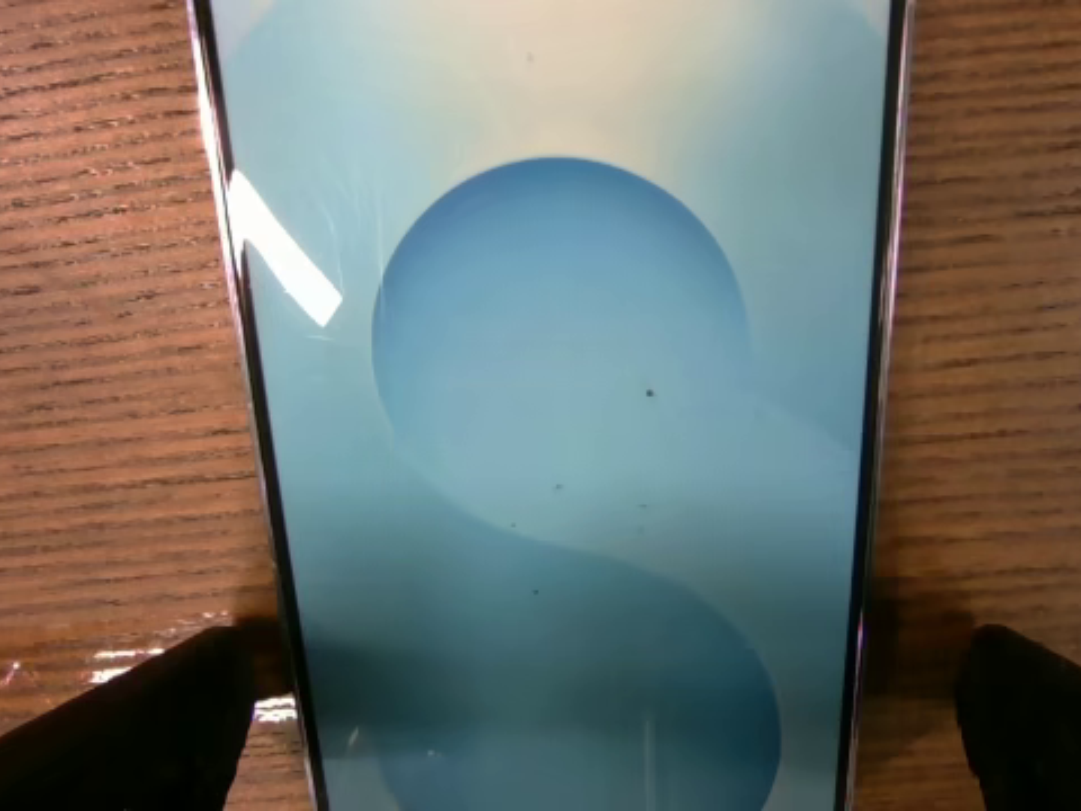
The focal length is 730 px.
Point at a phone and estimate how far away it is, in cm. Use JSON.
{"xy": [557, 192], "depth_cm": 7.9}
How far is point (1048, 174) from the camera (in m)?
0.083
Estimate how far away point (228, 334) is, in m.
0.087
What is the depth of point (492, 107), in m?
0.077
